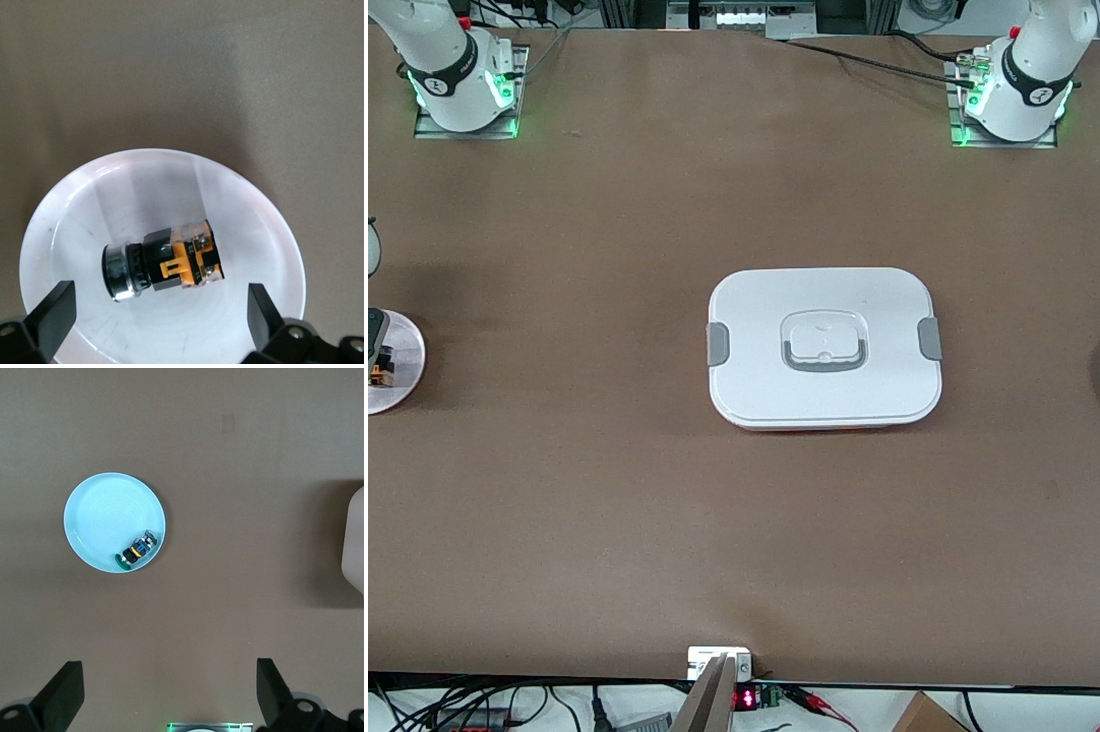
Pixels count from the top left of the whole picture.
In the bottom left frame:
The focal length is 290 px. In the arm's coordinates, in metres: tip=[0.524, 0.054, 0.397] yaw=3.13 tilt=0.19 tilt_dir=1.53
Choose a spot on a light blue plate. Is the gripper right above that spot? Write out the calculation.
Light blue plate: at (100, 515)
Spot straight below the gripper: (186, 527)
Offset right in the picture ≈ -0.159 m
Offset up in the picture ≈ 0.026 m
Picture right, in the arm's axes = (cos(yaw), sin(yaw)) = (cos(3.13), sin(3.13)) = (-1.000, 0.012)
Picture up, in the arm's axes = (-sin(yaw), cos(yaw)) = (-0.012, -1.000)
Move = offset right × picture right + offset up × picture up = -0.159 × (-1.000, 0.012) + 0.026 × (-0.012, -1.000) = (0.159, -0.028) m
Target = tip + move = (0.524, 0.054) + (0.159, -0.028) = (0.683, 0.026) m
Distance to move = √(0.159² + (-0.028)²) = 0.161 m
Lined up (within 0.02 m)? 0.161 ≥ 0.02, so no
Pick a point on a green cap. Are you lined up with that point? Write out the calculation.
Green cap: at (139, 551)
Spot straight below the gripper: (186, 527)
Offset right in the picture ≈ -0.085 m
Offset up in the picture ≈ -0.034 m
Picture right, in the arm's axes = (cos(yaw), sin(yaw)) = (cos(3.13), sin(3.13)) = (-1.000, 0.012)
Picture up, in the arm's axes = (-sin(yaw), cos(yaw)) = (-0.012, -1.000)
Move = offset right × picture right + offset up × picture up = -0.085 × (-1.000, 0.012) + (-0.034) × (-0.012, -1.000) = (0.085, 0.033) m
Target = tip + move = (0.524, 0.054) + (0.085, 0.033) = (0.609, 0.087) m
Distance to move = √(0.085² + 0.033²) = 0.091 m
Lined up (within 0.02 m)? 0.091 ≥ 0.02, so no
